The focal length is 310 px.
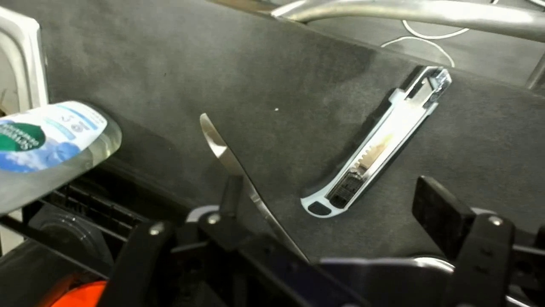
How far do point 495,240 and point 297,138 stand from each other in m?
0.200

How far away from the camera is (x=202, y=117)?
30.7 cm

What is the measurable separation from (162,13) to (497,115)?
28.9 cm

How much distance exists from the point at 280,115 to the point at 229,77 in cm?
5.8

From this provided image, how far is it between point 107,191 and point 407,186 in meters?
0.330

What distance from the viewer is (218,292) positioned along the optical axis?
109 mm

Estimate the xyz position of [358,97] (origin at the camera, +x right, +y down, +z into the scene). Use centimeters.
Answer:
(7.1, -4.6, 25.9)

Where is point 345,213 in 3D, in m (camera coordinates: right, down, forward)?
(0.071, 0.058, 0.304)

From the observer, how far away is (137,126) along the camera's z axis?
1.087 feet

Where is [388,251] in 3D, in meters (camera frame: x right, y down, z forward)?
(0.114, 0.096, 0.308)

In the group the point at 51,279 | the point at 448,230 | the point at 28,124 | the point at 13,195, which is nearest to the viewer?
the point at 448,230

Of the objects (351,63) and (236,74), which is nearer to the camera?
(351,63)

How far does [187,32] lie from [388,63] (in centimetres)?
17.5

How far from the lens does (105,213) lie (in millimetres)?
330

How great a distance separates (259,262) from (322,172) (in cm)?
21.6

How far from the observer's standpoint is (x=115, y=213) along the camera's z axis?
331 mm

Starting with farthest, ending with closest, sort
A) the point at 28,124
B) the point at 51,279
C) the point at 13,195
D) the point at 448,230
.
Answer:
the point at 51,279
the point at 28,124
the point at 13,195
the point at 448,230

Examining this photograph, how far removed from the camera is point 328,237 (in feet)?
1.051

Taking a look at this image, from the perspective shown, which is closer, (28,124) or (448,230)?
(448,230)

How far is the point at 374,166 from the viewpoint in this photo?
0.900ft

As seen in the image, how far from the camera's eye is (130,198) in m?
0.371

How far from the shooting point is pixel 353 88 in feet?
0.846

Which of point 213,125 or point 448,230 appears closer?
point 448,230
